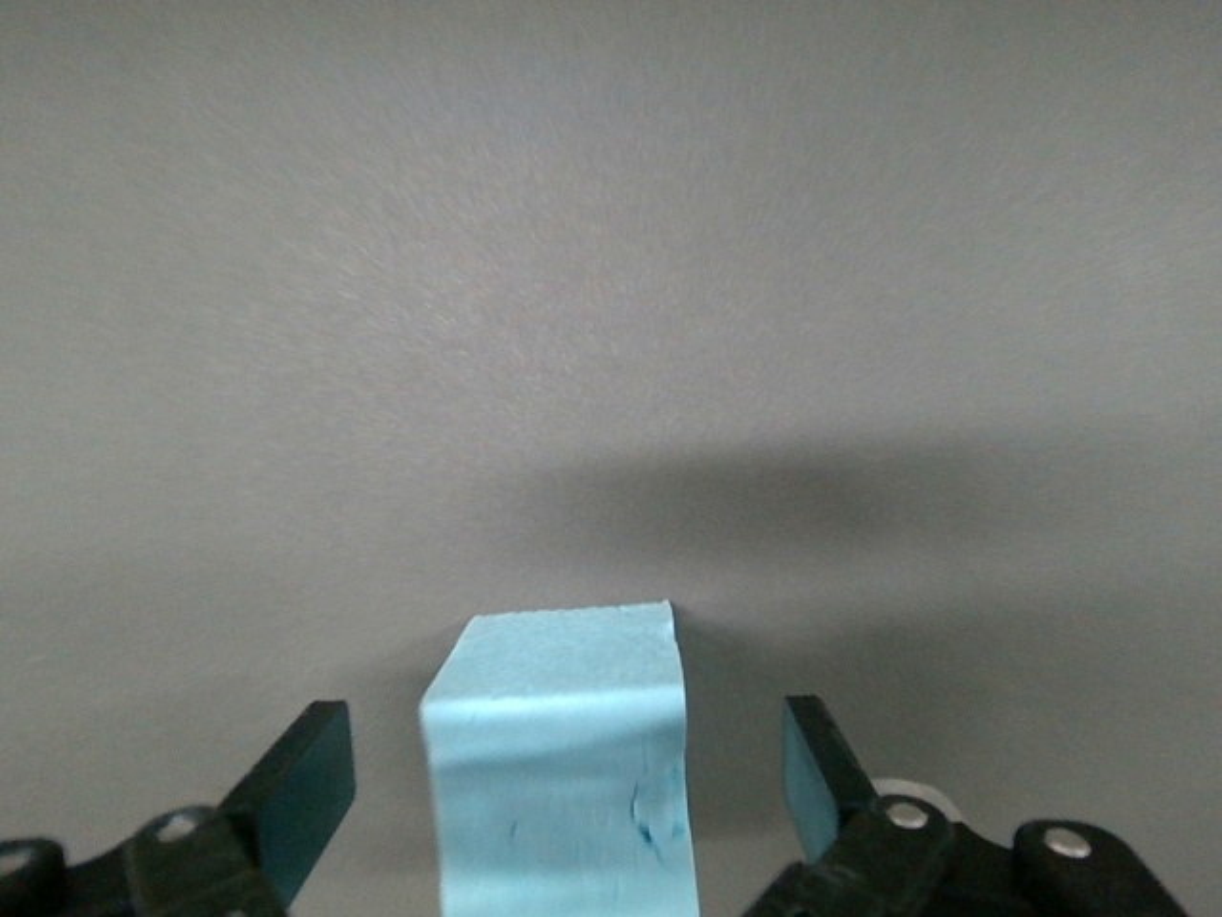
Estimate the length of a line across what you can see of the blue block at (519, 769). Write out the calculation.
Physical size ≈ 5.3 cm
Edges: (430, 775), (681, 759)
Size in the image = √((681 - 430)² + (775 - 759)²) = 252 px
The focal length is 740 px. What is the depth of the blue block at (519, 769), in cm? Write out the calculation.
Depth = focal length · physical size / size in the image = 740 · 5.3 / 252 = 15.6 cm
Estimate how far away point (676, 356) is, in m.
0.201
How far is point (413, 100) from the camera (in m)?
0.196
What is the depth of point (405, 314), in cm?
20.2
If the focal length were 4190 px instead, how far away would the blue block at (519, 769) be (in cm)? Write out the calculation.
Depth = focal length · physical size / size in the image = 4190 · 5.3 / 252 = 88.1 cm
